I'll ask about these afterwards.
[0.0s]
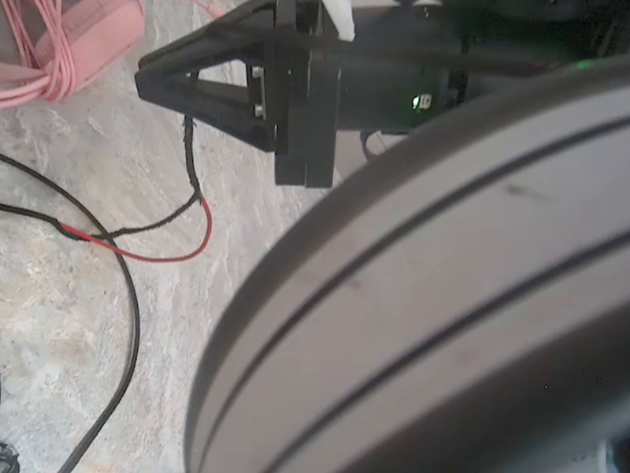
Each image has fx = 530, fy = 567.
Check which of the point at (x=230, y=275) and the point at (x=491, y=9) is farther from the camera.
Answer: the point at (x=230, y=275)
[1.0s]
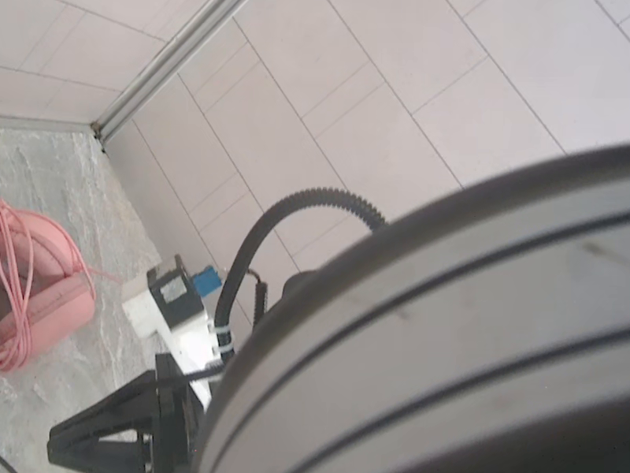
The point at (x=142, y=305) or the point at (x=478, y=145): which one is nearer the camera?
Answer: the point at (x=142, y=305)
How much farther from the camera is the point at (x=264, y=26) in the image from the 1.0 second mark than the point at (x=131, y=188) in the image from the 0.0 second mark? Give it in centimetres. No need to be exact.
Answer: 34 cm
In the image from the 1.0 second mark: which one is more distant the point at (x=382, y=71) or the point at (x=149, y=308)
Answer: the point at (x=382, y=71)
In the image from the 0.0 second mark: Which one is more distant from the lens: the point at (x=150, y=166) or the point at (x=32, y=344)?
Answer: the point at (x=150, y=166)
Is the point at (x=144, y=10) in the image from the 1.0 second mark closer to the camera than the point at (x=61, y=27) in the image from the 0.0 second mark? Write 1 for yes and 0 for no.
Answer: 0
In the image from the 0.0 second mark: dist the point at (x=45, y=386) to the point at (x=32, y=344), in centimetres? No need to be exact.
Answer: 3 cm
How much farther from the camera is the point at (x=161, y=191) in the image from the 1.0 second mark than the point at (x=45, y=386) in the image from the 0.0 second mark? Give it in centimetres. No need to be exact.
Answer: 55 cm
